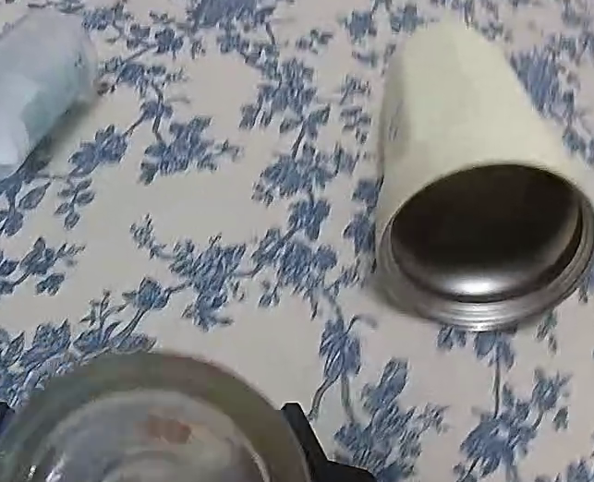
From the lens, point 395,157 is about 23.2 cm away.
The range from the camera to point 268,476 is 8.3 cm.
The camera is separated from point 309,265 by 25.3 cm.
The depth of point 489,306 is 24.2 cm.
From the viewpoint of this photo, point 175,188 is 26.8 cm away.
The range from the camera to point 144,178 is 27.0 cm.
